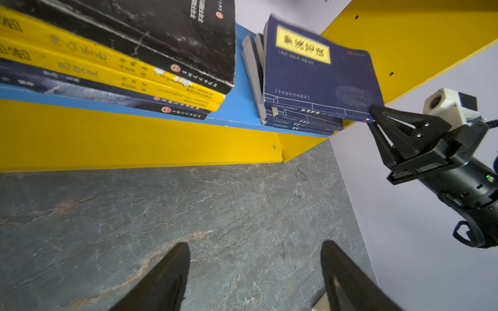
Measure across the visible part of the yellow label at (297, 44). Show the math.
True size: about 8.6 cm
Endpoints: (276, 35), (330, 58)
Size in pixels = sqrt((330 - 276)^2 + (58 - 35)^2) = 59 px
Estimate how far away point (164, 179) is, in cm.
27.9
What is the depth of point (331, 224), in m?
0.486
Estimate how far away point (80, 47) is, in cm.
9.8
